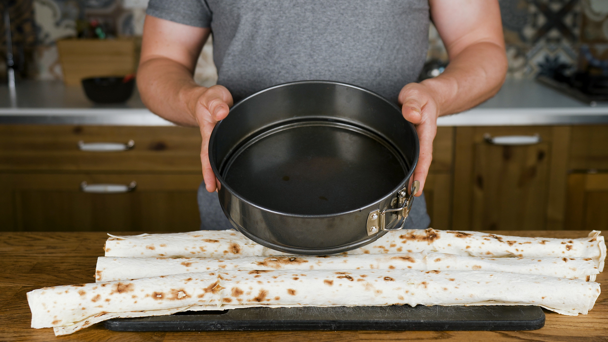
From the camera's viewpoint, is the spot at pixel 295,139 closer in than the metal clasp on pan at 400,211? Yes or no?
no
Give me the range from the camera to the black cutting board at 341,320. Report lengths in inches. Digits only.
32.2
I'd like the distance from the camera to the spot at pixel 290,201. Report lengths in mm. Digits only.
815
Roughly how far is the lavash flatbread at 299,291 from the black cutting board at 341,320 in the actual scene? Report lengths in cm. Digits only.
5.9
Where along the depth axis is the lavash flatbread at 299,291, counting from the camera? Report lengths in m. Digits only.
0.837
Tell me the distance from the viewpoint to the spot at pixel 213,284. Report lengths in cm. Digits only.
83.6
